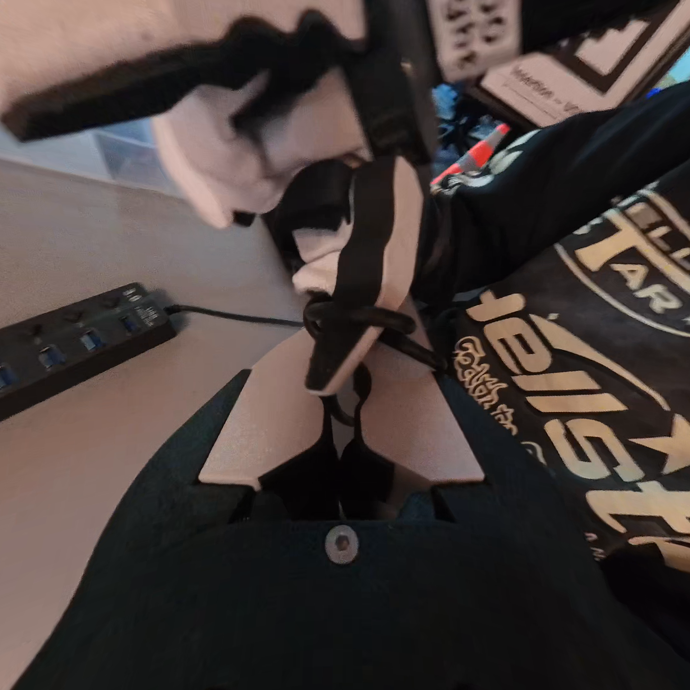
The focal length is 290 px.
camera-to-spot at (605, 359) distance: 23.5 centimetres
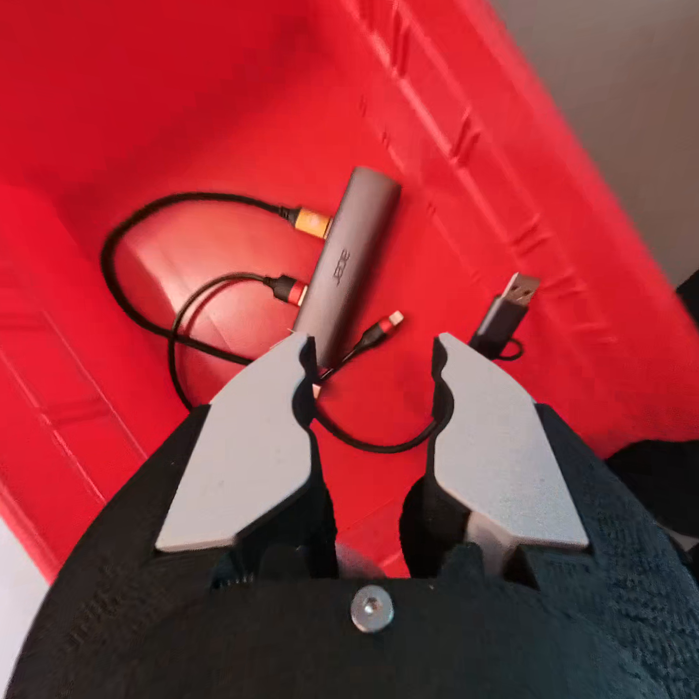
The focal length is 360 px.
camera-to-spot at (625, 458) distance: 18.1 centimetres
